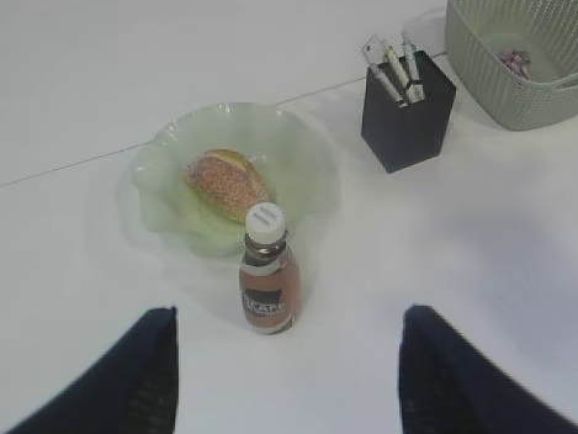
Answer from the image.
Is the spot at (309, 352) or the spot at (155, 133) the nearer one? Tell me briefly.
The spot at (309, 352).
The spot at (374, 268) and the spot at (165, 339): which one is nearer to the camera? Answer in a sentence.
The spot at (165, 339) is in front.
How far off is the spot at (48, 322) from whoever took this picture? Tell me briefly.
62 cm.
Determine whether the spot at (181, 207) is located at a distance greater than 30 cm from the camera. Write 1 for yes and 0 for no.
1
